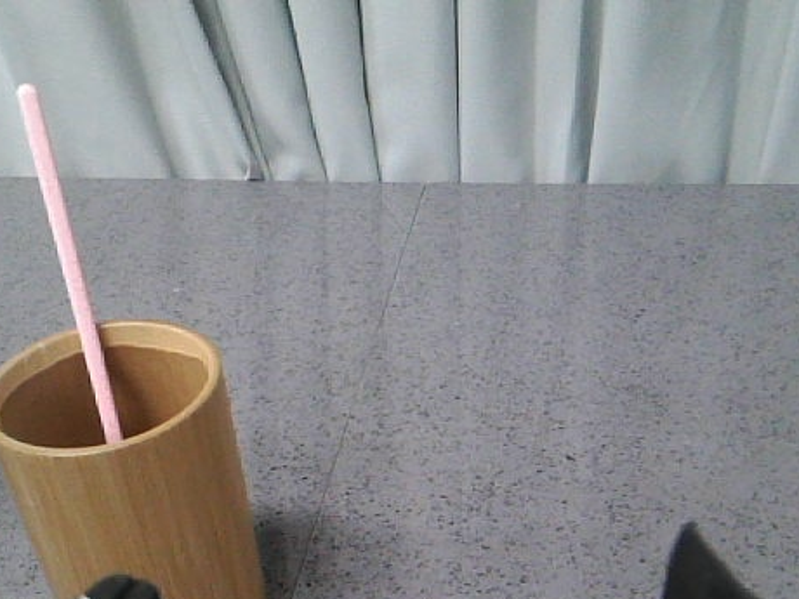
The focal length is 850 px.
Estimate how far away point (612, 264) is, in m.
0.61
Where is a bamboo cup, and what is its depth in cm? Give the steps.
Position in the image: (151, 507)
Opposite edges: (30, 533), (245, 490)
Apparent size = sqrt((245 - 30)^2 + (533 - 490)^2) = 219 px
Actual size: about 7.5 cm
Distance from the camera = focal length * actual size / apparent size = 850 * 7.5 / 219 = 29.1 cm
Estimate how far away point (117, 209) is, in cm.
74.3
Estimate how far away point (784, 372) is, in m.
0.50
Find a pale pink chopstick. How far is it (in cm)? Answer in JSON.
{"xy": [28, 96], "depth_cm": 30.7}
